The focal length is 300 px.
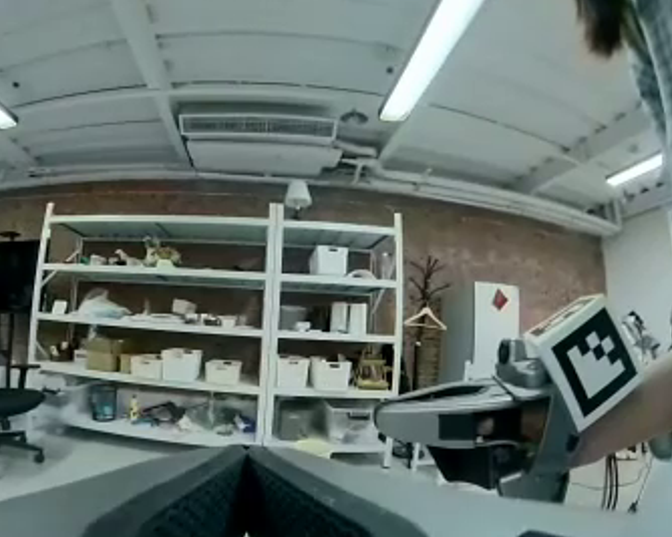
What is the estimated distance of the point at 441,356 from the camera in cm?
302.8

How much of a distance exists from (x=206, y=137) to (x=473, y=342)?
282.3 cm

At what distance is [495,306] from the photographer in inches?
105.86

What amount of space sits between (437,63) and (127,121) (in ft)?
8.363

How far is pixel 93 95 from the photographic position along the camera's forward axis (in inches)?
68.91

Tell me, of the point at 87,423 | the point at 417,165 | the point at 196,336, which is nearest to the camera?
the point at 87,423

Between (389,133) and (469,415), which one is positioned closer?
(469,415)

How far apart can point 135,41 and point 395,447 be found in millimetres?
3526

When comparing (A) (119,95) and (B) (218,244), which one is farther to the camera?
(B) (218,244)

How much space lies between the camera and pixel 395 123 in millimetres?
2628

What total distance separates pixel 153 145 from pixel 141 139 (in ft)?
0.505

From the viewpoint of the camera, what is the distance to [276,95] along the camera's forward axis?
2075 mm

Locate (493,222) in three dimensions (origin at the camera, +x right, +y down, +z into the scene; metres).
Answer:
(1.854, -0.549, 3.609)

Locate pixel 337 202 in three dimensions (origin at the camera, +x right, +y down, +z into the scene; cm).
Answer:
(2.3, -67.3, 314.7)

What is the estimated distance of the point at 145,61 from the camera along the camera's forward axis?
1.505 metres

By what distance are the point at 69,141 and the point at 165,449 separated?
10.626ft

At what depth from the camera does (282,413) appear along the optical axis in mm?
2093

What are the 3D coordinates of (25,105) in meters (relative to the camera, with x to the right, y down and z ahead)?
(-2.557, -1.593, 1.628)

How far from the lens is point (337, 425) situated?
212.3 centimetres

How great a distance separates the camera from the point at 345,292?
9.463 feet

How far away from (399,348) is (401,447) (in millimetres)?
917

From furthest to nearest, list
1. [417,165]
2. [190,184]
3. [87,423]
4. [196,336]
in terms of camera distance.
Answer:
[417,165]
[190,184]
[196,336]
[87,423]

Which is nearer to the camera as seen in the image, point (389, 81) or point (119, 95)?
point (119, 95)
